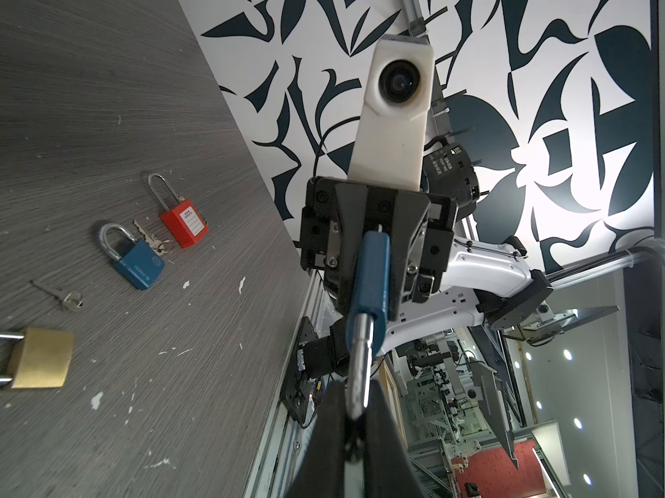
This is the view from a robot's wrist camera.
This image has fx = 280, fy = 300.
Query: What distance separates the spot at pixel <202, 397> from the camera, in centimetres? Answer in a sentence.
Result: The estimated depth of the spot at pixel <202, 397> from the camera is 32.0cm.
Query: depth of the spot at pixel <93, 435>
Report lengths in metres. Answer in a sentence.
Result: The spot at pixel <93, 435> sits 0.221m from the camera.
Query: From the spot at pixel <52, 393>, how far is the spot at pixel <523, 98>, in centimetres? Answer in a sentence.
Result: The vector from the spot at pixel <52, 393> to the spot at pixel <523, 98> has a length of 87.2cm.
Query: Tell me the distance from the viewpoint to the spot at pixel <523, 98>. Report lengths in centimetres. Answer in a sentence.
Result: The camera is separated from the spot at pixel <523, 98> by 61.6cm.
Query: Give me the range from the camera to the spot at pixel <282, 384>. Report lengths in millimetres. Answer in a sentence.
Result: The depth of the spot at pixel <282, 384> is 472mm.
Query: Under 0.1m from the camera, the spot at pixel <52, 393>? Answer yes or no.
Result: no
